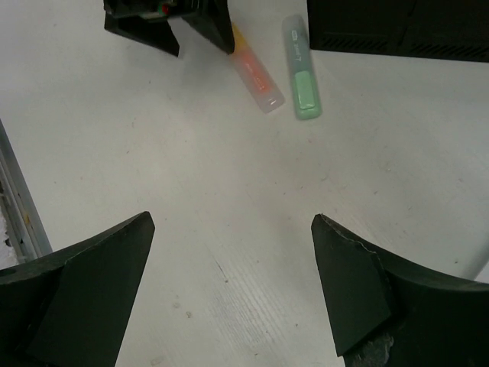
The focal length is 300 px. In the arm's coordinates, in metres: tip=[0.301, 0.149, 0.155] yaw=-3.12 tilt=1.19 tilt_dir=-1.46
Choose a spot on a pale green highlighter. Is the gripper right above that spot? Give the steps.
Pale green highlighter: pixel (308, 108)
Spot straight below the gripper: (270, 247)
Gap right in the picture ≈ 0.042 m
Gap up in the picture ≈ 0.128 m
Picture right, in the arm's axes = (cos(yaw), sin(yaw)) = (cos(-3.12), sin(-3.12)) = (-1.000, -0.022)
Picture up, in the arm's axes = (-sin(yaw), cos(yaw)) = (0.022, -1.000)
Move = gap right · picture right + gap up · picture up = 0.042 · (-1.000, -0.022) + 0.128 · (0.022, -1.000) = (-0.039, -0.129) m
Target = tip + move = (0.301, 0.149) + (-0.039, -0.129) = (0.262, 0.020) m
Length of the move = √((-0.039)² + (-0.129)²) = 0.135 m
Lined up (within 0.02 m)? 0.135 ≥ 0.02, so no
